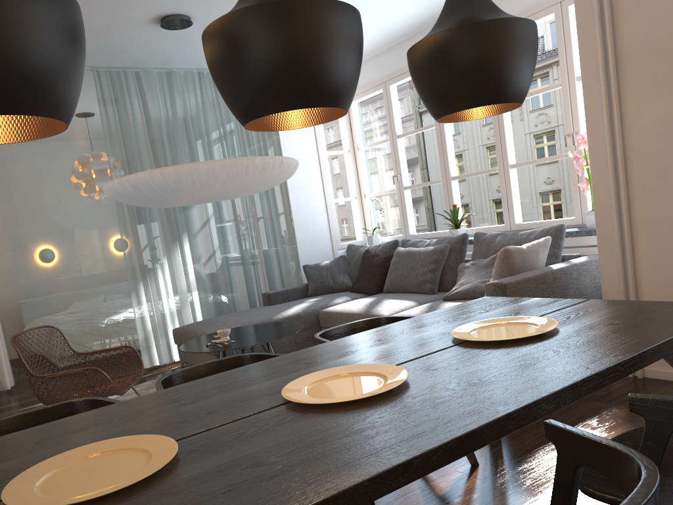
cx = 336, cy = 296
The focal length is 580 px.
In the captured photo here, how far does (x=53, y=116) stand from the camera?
1.11 meters

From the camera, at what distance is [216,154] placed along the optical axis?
573 cm

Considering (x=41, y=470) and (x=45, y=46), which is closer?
(x=45, y=46)

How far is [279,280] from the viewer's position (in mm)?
6148

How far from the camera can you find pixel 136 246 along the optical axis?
5.32 metres

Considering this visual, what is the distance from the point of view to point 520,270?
3590 mm

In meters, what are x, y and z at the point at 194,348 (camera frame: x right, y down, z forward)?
(-0.92, 0.34, 3.76)

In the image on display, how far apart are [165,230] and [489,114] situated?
4.05 meters

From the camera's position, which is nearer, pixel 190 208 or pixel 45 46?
pixel 45 46

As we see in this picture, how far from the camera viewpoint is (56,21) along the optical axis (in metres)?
1.06

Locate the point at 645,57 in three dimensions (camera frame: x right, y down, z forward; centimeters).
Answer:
(158, -122, 298)

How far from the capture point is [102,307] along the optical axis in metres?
5.17

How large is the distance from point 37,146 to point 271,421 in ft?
14.5

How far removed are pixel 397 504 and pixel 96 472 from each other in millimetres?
1362

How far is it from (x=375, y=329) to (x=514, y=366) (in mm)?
867

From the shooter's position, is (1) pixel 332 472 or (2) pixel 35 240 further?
(2) pixel 35 240

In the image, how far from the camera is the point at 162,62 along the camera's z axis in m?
5.27

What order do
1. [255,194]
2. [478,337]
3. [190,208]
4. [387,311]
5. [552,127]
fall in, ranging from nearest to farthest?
[478,337]
[387,311]
[190,208]
[255,194]
[552,127]

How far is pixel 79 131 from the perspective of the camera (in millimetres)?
5033

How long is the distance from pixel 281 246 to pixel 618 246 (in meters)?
3.62

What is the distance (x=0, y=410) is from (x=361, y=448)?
478cm

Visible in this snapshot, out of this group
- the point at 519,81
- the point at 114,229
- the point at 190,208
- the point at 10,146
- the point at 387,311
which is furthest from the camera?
the point at 190,208

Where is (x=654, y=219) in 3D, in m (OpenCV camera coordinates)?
(1.70, -0.41, 3.10)
